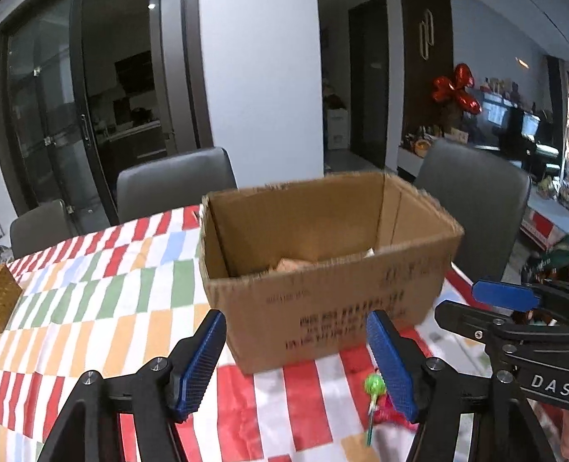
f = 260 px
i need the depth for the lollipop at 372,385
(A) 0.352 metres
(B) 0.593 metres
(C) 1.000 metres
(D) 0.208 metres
(D)

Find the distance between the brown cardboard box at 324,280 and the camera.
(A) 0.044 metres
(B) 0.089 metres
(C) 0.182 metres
(C)

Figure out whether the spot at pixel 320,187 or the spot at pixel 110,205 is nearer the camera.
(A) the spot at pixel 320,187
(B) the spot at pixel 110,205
(A)

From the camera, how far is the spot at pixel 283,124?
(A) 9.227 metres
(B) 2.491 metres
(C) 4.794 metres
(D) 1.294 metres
(D)

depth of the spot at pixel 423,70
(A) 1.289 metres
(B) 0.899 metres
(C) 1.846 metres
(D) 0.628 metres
(C)

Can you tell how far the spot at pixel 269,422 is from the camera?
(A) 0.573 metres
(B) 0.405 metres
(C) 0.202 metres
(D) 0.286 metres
(C)

